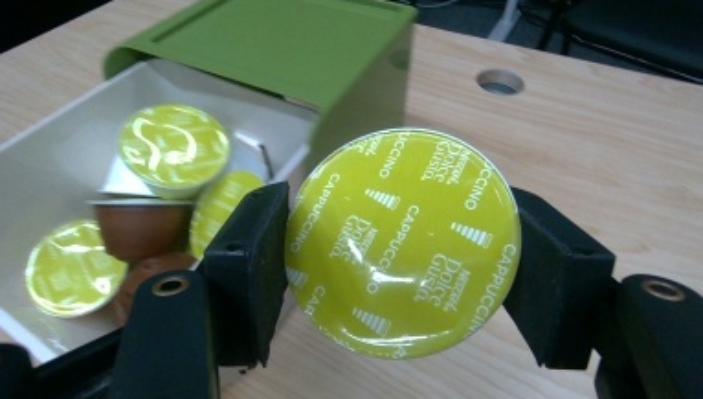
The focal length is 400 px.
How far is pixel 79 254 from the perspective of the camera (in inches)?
8.58

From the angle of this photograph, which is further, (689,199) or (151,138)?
(689,199)

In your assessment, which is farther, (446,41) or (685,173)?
(446,41)

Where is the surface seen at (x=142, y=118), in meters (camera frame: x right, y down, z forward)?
(-0.109, -0.042, 0.206)

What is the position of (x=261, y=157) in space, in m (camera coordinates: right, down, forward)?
(-0.055, -0.026, 0.245)

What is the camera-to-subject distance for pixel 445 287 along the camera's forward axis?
82 mm

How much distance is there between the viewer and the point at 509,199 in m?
0.084

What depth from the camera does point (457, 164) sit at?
0.283 ft

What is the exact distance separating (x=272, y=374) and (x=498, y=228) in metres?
0.192

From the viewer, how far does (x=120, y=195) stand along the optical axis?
227mm

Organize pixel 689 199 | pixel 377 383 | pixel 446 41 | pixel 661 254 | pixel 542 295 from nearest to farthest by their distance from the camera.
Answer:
pixel 542 295 → pixel 377 383 → pixel 661 254 → pixel 689 199 → pixel 446 41

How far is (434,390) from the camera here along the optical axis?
0.738 feet

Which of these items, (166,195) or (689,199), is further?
(689,199)

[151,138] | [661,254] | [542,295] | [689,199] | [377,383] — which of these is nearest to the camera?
[542,295]

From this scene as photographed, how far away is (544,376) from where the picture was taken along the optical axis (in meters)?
0.229

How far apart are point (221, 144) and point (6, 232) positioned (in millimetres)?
121

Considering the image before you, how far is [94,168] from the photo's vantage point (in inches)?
9.20

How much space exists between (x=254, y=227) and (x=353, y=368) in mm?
184

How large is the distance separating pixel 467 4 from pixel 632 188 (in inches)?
78.01

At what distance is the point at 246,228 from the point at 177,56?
0.606 ft

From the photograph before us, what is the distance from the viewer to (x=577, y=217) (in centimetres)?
30.3

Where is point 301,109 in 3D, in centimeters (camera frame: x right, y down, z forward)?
(-2.6, -4.6, 20.5)

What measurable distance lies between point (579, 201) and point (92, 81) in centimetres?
49.7
